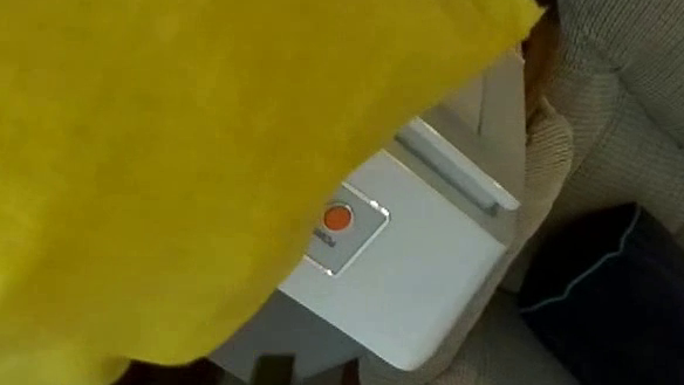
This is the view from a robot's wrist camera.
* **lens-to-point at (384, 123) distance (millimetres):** 368
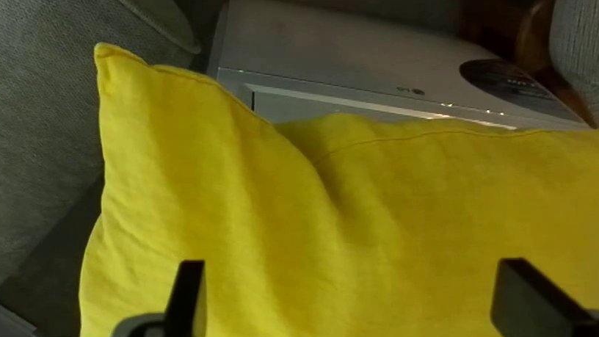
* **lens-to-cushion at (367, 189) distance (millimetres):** 329
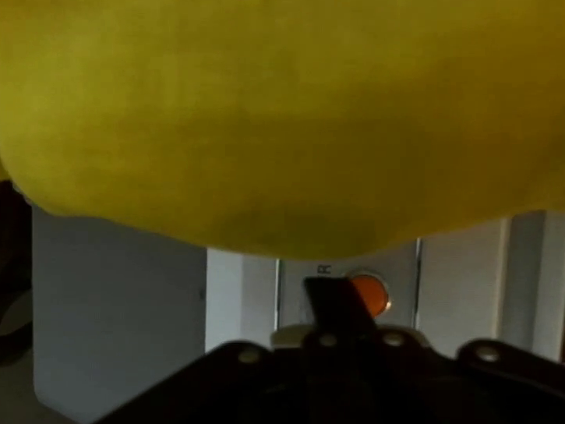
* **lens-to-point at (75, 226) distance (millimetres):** 265
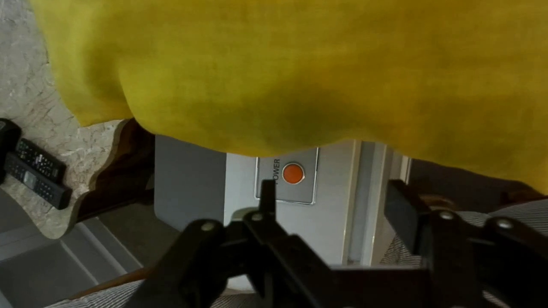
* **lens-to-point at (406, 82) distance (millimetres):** 125
